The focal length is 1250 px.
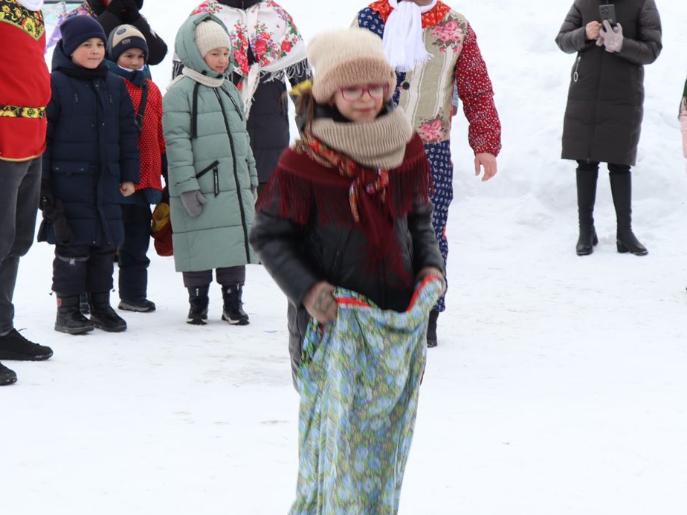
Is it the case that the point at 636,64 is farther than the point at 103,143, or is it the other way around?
the point at 636,64

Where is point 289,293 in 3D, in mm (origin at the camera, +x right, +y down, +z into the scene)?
(-134, 89, 3124)

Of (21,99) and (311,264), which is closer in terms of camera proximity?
(311,264)

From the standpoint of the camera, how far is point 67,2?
1909cm

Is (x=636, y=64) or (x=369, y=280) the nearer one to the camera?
(x=369, y=280)

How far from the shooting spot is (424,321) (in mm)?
3181

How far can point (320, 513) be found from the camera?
3.29m

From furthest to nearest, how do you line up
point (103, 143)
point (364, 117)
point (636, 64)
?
1. point (636, 64)
2. point (103, 143)
3. point (364, 117)

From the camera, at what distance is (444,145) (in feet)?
20.1

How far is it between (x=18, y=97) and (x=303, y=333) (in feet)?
7.90

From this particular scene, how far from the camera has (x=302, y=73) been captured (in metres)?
7.53

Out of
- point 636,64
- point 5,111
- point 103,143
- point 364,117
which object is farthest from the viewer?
point 636,64

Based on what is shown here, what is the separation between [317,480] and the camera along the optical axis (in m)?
3.26

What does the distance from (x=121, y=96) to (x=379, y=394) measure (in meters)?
3.65

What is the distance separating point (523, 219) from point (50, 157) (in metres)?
4.19

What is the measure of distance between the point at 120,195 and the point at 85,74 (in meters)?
0.64

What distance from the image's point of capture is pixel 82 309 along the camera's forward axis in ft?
22.5

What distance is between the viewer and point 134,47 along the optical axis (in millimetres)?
6700

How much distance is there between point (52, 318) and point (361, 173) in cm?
401

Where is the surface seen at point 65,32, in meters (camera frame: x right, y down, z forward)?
(-1.36, -1.10, 6.12)

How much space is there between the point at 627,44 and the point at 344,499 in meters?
5.78

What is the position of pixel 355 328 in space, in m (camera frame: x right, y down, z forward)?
(0.03, 0.18, 3.11)

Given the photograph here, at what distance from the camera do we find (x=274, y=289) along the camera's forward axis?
7762 mm
